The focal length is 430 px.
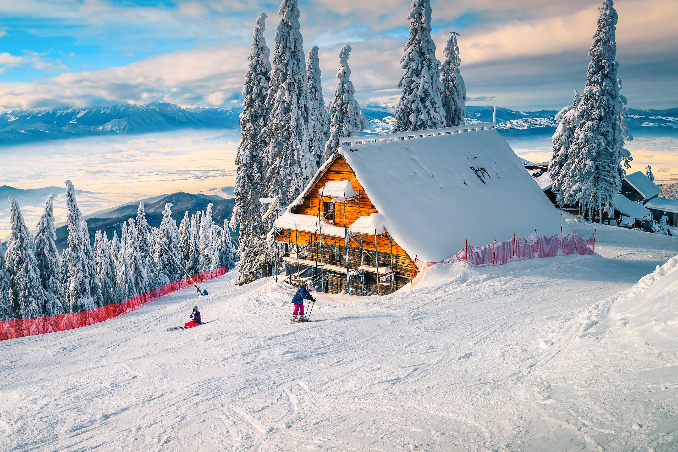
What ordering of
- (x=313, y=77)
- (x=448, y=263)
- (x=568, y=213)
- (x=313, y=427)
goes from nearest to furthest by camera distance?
(x=313, y=427) < (x=448, y=263) < (x=313, y=77) < (x=568, y=213)

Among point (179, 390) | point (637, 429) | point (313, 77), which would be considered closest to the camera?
point (637, 429)

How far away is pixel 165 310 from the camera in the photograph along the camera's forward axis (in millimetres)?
23863

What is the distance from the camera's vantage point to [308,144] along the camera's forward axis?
98.8 ft

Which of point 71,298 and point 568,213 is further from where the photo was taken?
point 568,213

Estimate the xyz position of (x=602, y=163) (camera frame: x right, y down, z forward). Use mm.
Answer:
(19975, -4761, 34821)

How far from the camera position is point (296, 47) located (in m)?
29.6

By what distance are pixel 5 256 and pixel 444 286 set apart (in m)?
34.2

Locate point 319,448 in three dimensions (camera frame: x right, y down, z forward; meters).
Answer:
(-0.34, 3.51, 6.70)

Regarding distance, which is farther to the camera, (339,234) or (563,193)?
(563,193)

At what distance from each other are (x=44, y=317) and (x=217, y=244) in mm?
43071

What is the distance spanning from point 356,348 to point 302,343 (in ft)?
5.83

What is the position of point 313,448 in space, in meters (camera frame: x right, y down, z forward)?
(-0.43, 3.51, 6.68)

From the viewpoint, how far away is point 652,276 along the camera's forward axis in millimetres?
11623

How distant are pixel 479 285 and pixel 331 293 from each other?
7933 millimetres

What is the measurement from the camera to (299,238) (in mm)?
23568

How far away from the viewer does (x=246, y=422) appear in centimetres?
789

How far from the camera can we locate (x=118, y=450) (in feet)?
23.7

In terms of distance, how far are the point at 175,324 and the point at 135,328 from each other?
7.04 ft

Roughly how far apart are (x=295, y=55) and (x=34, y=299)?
2776 cm

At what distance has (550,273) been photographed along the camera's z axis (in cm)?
1957

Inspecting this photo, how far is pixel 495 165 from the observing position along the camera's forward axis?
26.7 metres

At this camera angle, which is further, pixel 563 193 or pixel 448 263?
pixel 563 193
